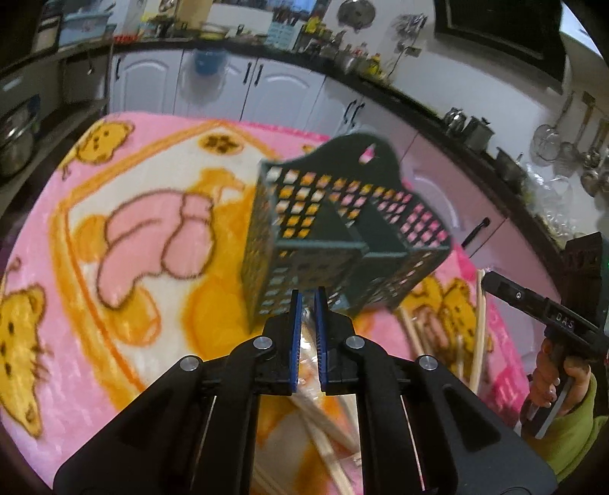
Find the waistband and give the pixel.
waistband not found
Where in the image do you see a dark countertop, and how far from the camera (in metres)?
<419, 102>, 0.889 meters
